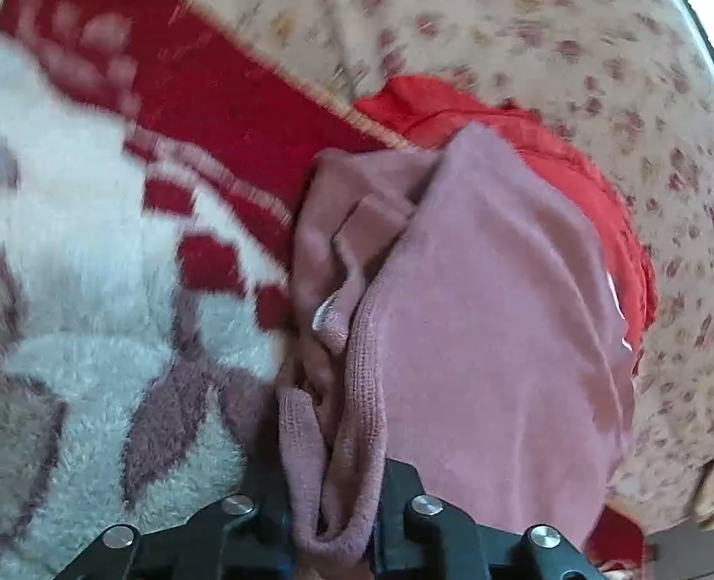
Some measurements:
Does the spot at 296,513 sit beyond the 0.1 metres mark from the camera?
No.
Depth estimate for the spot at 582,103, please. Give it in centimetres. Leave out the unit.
32.5
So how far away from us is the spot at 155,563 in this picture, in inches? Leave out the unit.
2.1
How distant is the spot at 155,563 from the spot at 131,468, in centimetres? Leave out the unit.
3.0
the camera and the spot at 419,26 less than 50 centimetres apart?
Yes.
